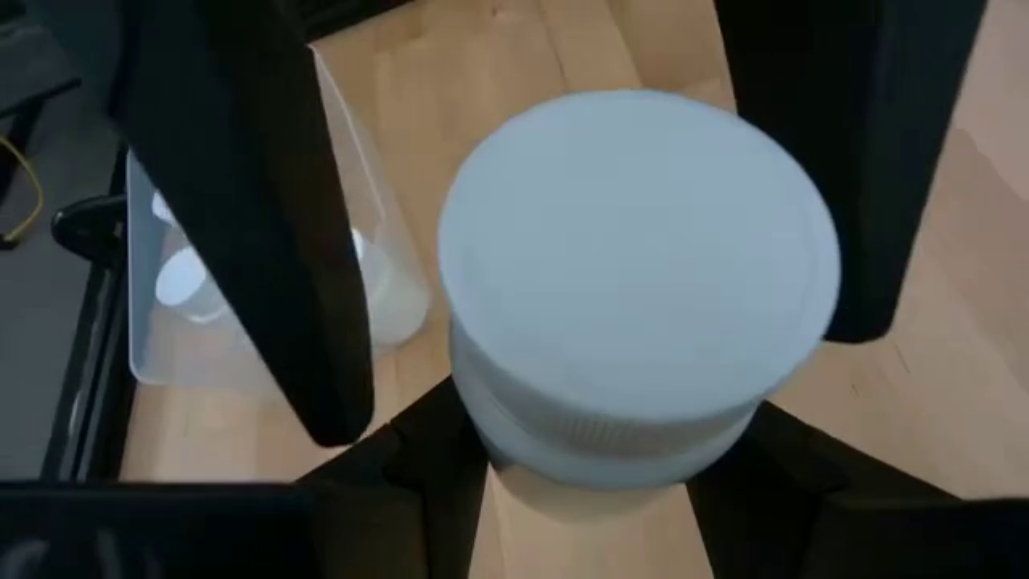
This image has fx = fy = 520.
the white-capped pill bottle breadth:
3.5 cm
depth of the white-capped pill bottle:
4.6 cm
